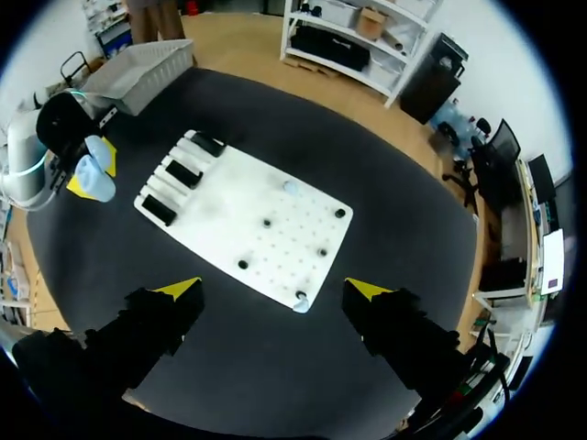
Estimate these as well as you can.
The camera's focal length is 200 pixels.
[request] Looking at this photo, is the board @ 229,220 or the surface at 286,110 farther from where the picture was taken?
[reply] surface at 286,110
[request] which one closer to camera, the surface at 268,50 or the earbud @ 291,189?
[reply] earbud @ 291,189
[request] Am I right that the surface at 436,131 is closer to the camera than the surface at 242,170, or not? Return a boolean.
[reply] False
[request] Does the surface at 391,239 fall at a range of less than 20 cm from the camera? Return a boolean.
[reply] False
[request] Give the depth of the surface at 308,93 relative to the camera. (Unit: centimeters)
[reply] 133.6
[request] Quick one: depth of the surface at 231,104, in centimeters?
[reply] 31.7
